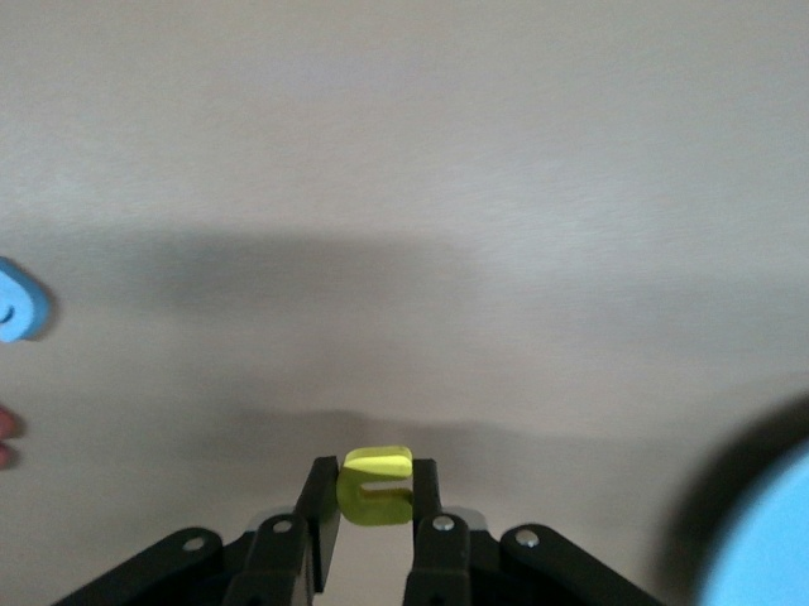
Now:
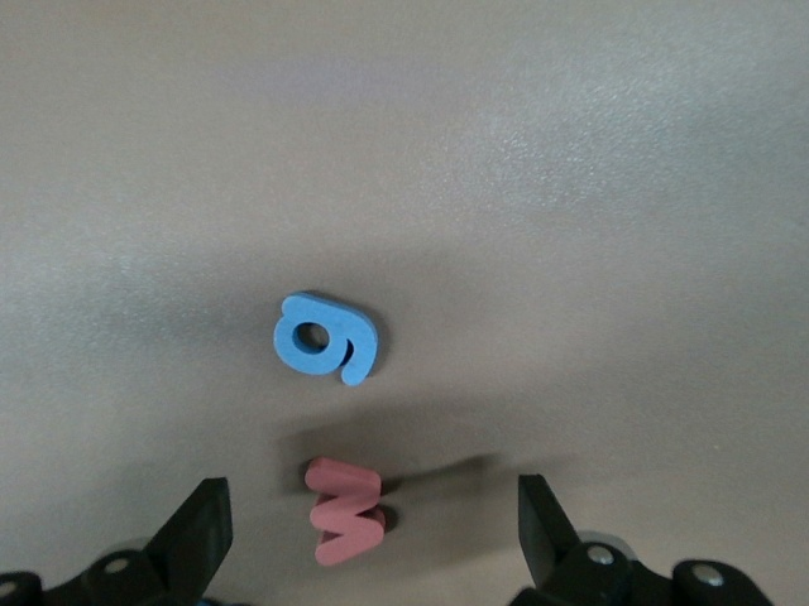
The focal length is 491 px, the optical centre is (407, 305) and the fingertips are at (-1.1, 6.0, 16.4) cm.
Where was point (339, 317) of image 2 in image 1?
[10, 285]
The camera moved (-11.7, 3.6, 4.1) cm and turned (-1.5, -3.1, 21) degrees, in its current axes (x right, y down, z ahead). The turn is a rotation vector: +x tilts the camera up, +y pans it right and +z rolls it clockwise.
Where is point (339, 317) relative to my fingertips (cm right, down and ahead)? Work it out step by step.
In image 1: (10, 285)
Lens distortion: small
Without the rotation = (10, 285) rotated by (1.5, 3.1, -21) degrees = (68, 406)
Shift in x = 68 − 339 = -271 px
Pixels from centre = 68 − 407 = -339 px
Depth = (focal length × move right − pixels from centre × move ahead) ÷ shift = (491 × (-11.7) − (-339) × 4.1) ÷ (-271) = (-5744.7 − (-1389.9)) ÷ (-271) = -4354.8 ÷ (-271) = 16.1 cm
Right of the camera = (x − centre x) × depth ÷ focal length = (339 − 407) × 16.1 ÷ 491 = -2.2 cm
Down from the camera = (y − centre y) × depth ÷ focal length = (317 − 305) × 16.1 ÷ 491 = 0.4 cm
From the fingertips = (right, down, depth) − fingertips = (-2.2, 0.4, 16.1) − (-1.1, 6.0, 16.4) = (-1.1, -5.6, -0.3) cm
Between the fingers? no
